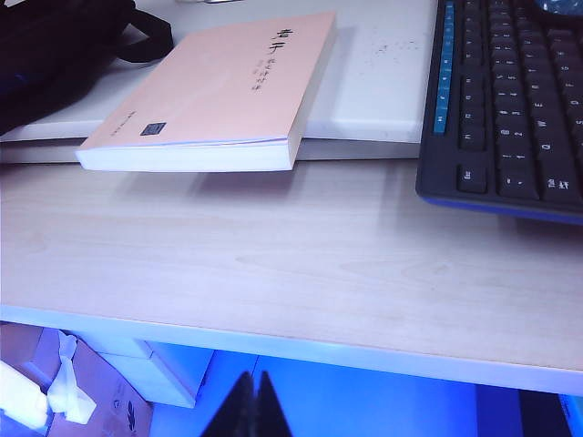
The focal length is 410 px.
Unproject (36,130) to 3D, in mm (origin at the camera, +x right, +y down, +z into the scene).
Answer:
(-245, -82, 392)

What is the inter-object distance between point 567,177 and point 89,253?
32.4 centimetres

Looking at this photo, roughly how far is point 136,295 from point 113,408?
28.95 inches

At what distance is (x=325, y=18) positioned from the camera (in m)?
0.384

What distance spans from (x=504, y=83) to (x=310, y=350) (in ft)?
0.649

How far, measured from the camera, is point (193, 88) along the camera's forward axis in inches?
13.08

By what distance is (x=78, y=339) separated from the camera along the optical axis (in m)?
0.763

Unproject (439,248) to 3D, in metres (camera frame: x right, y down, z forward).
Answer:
(0.092, 0.020, 0.266)

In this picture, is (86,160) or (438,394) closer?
(86,160)

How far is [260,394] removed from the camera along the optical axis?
8.6cm

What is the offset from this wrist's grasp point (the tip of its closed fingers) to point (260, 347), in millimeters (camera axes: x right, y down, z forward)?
(-13, 43, 158)

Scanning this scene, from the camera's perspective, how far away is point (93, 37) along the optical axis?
16.13 inches

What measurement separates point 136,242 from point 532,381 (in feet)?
0.919

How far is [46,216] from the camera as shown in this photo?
1.240ft

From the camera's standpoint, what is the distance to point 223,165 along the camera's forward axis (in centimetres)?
27.7

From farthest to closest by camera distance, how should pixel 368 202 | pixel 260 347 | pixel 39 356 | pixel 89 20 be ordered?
1. pixel 39 356
2. pixel 89 20
3. pixel 368 202
4. pixel 260 347

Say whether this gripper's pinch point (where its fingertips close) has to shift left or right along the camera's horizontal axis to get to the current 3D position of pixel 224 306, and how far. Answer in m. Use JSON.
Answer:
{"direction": "left", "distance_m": 0.038}

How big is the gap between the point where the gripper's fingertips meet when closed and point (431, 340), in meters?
0.155

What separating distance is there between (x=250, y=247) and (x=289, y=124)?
0.094 m

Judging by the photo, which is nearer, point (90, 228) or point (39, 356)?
point (90, 228)

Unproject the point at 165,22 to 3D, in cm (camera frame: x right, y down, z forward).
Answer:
(-14.9, -22.1, 47.1)

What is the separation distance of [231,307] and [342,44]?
0.261 m

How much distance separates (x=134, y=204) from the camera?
0.366 m

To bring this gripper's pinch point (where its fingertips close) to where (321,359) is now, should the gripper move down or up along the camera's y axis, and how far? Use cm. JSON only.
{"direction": "down", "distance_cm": 4.7}

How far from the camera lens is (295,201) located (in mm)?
326

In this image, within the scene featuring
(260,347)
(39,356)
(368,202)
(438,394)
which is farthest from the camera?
(438,394)

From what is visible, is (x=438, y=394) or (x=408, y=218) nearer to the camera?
(x=408, y=218)
